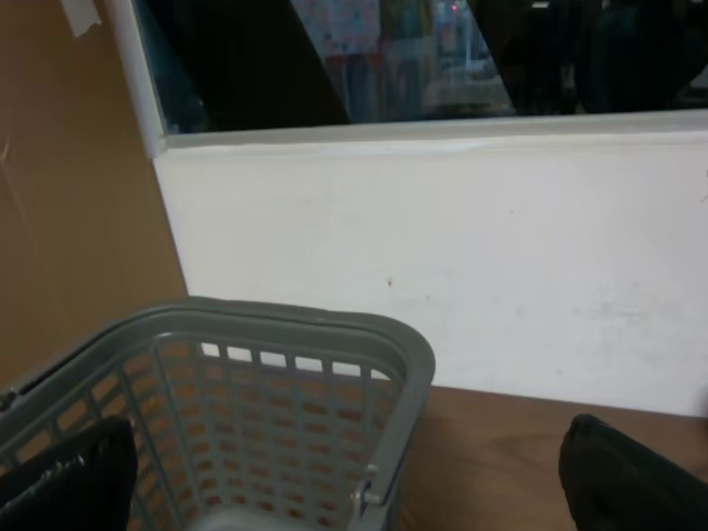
- In this picture, how far from the camera is the point at x=330, y=53, in millimeters? Use a full sentence.
- Relative to the camera, the point at x=330, y=53 sits at a depth of 646 mm.
- What's the range from the camera to the point at x=457, y=474, in millimeters? Use a full sentence.
- Measured from the camera, the point at x=457, y=474 is 589 mm away.
- How far does the point at x=390, y=373 sit from the point at x=330, y=53, in millimeters? Use a full sentence.
- Measured in 3D, the distance from the point at x=330, y=53 to the point at x=390, y=373 is 454 mm.
- How far off is the point at x=390, y=373 from whoever took this picture, in millimeters? Use a full sentence.
- The estimated depth of the point at x=390, y=373 from the camera is 369 mm.
- Tell me: the point at x=313, y=234 or the point at x=634, y=470, which is nearer the camera? Use a full sentence.
- Between the point at x=634, y=470 and the point at x=313, y=234, the nearer to the camera turns out to be the point at x=634, y=470.
- Estimate the distance from the camera to the point at x=704, y=477. Use millimeters. Use a full sentence.
- The distance from the camera to the point at x=704, y=477 is 556 mm.
